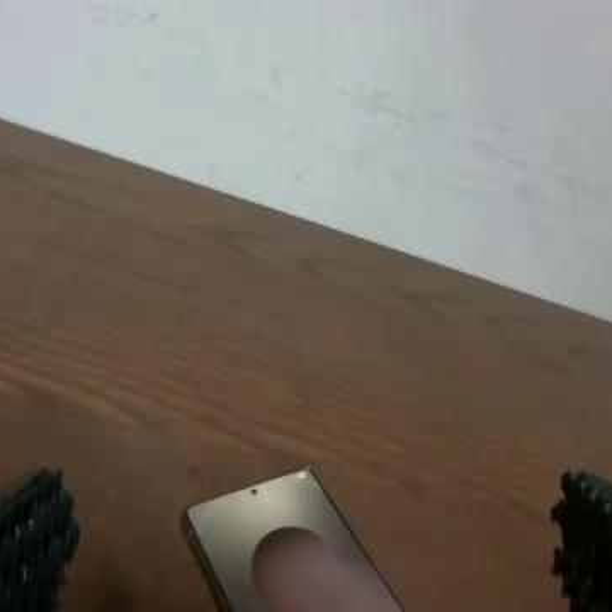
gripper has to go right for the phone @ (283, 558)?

no

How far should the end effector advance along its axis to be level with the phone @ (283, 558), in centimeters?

11.0 centimeters

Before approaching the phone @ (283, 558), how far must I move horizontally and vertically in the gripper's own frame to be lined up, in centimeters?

left 2.1 centimeters, down 14.8 centimeters

